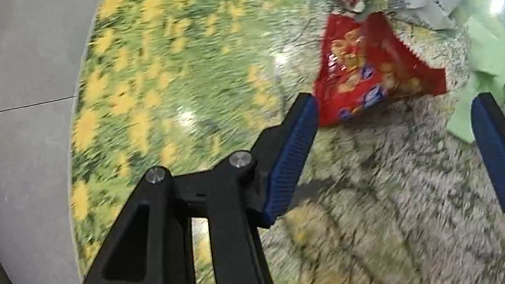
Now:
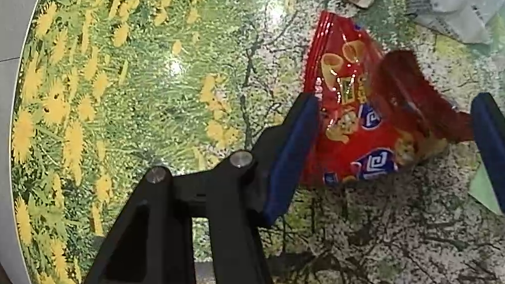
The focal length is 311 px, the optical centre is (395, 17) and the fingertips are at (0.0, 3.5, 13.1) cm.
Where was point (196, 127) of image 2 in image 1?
[246, 99]
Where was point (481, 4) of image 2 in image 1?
out of view
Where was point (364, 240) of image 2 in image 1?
[371, 165]
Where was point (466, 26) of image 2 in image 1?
[433, 17]
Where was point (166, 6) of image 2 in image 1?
[212, 23]
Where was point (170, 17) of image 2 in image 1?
[217, 30]
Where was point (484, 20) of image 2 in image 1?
[446, 11]
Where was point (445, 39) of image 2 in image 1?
[419, 28]
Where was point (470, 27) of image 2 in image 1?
[436, 17]
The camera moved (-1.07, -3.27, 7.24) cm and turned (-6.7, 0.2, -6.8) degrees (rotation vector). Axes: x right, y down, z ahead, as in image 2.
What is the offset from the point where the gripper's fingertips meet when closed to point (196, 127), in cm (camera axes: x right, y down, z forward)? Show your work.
Match in image 1: (246, 99)
Lens distortion: too large to triangulate
Estimated depth ≈ 12.2 cm
Right of the camera ≈ -9.7 cm
Down from the camera ≈ 5.4 cm
From the fingertips = (right, down, depth) - fingertips = (-9.7, 5.4, 12.2) - (0.0, 3.5, 13.1) = (-9.7, 1.9, -0.9) cm
Is that point where the fingertips would close? no
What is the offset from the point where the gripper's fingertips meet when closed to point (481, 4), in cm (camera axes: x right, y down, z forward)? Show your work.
Match in image 1: out of view, so can't triangulate
Estimated depth ≈ 19.5 cm
Right of the camera = (x - centre x) × depth / focal length = (481 - 395) × 19.5 / 311 = 5.4 cm
Down from the camera = (y - centre y) × depth / focal length = (4 - 17) × 19.5 / 311 = -0.8 cm
From the fingertips = (right, down, depth) - fingertips = (5.4, -0.8, 19.5) - (0.0, 3.5, 13.1) = (5.4, -4.3, 6.4) cm
Is that point where the fingertips would close? no
